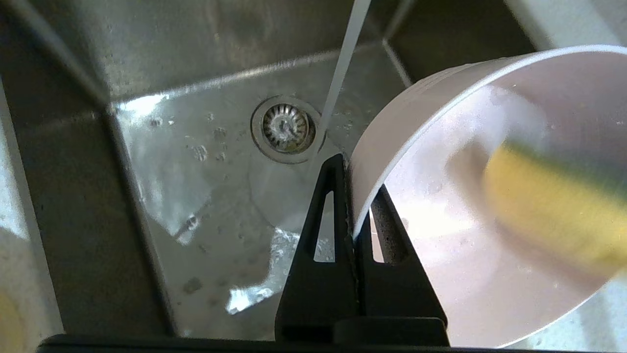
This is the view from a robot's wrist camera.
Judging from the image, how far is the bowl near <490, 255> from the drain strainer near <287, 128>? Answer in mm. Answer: Somewhere around 389 mm.
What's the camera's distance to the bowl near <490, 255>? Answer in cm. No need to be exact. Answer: About 16 cm from the camera.
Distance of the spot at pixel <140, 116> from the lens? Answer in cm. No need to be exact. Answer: It's roughly 47 cm from the lens.
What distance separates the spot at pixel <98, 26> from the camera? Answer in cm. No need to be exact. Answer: It's roughly 35 cm from the lens.
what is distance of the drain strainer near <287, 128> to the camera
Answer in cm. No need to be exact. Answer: Around 51 cm.
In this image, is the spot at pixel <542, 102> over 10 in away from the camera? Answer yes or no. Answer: No
